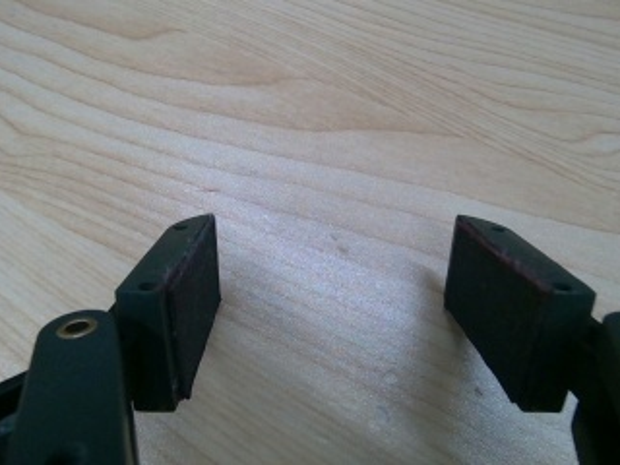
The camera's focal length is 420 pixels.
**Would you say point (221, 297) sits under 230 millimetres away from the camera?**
yep

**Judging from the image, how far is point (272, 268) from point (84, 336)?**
roughly 62 millimetres

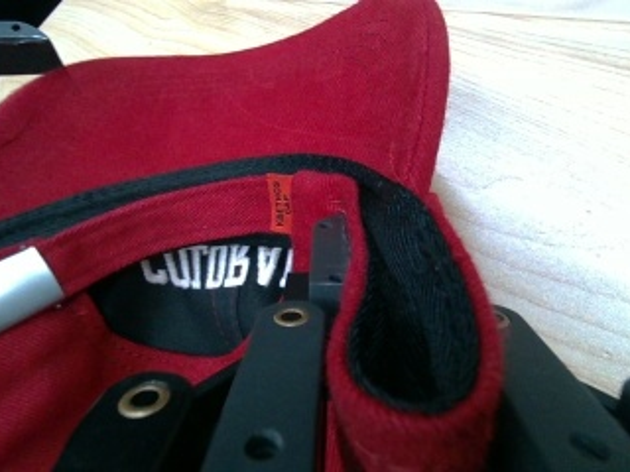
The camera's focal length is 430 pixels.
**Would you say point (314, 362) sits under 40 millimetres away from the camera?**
nope

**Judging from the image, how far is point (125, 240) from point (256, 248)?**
roughly 51 millimetres

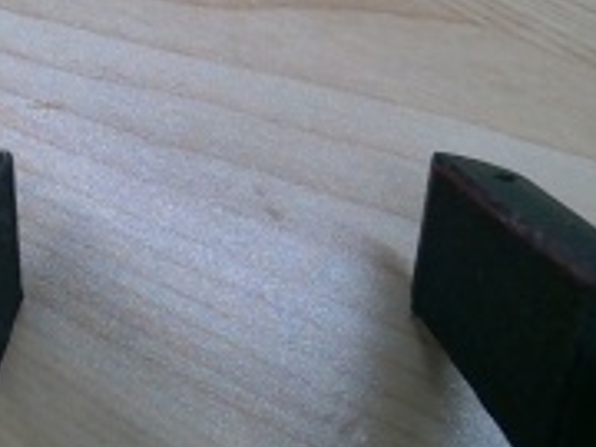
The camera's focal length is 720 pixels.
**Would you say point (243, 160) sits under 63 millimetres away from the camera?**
nope

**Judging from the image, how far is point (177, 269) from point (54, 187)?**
roughly 26 millimetres

